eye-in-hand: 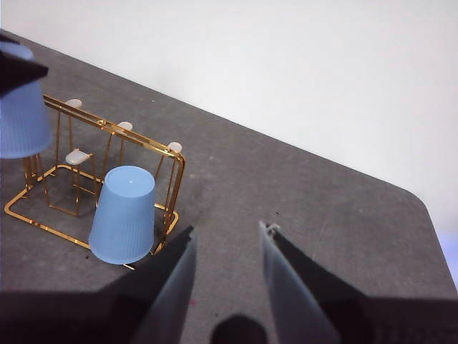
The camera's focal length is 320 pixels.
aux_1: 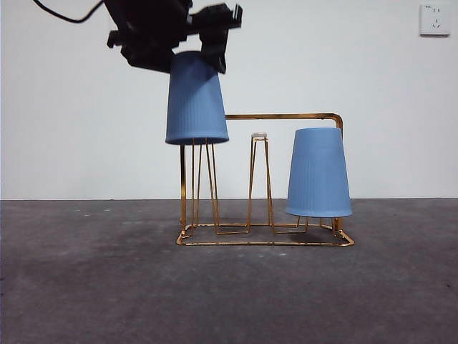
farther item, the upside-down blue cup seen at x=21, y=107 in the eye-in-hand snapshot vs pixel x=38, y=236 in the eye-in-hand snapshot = pixel x=38, y=236 in the eye-in-hand snapshot
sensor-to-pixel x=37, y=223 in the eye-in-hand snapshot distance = 18.0 in
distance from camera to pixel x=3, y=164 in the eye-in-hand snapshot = 20.4 in
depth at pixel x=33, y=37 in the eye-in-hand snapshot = 33.5 in
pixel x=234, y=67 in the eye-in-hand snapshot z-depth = 30.7 in
